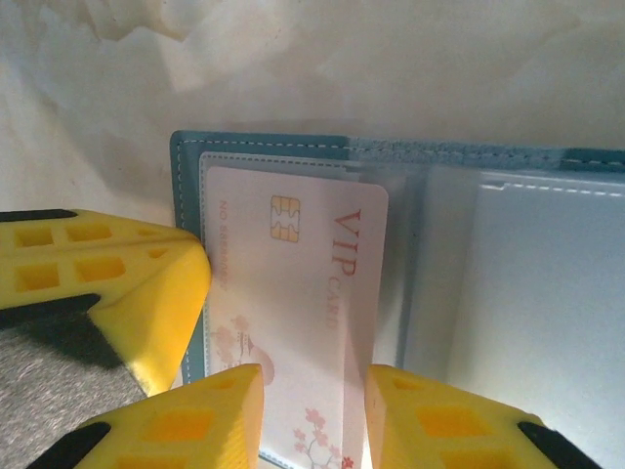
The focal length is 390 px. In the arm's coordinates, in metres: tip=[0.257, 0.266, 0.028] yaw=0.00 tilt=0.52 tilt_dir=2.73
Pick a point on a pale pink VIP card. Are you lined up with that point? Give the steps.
Pale pink VIP card: at (294, 283)
Going straight down, the gripper lands at: (331, 364)
Gap right in the image ≈ -0.011 m
Gap up in the image ≈ 0.021 m
Image right, in the arm's axes = (cos(yaw), sin(yaw)) = (cos(0.00), sin(0.00)) = (1.000, 0.000)
Image up, in the arm's axes = (-sin(yaw), cos(yaw)) = (0.000, 1.000)
Move = gap right × image right + gap up × image up = -0.011 × (1.000, 0.000) + 0.021 × (0.000, 1.000) = (-0.011, 0.021) m
Target = tip + move = (0.257, 0.266) + (-0.011, 0.021) = (0.246, 0.287) m
Length of the move = √((-0.011)² + 0.021²) = 0.024 m
Lined up (within 0.02 m)? 0.024 ≥ 0.02, so no
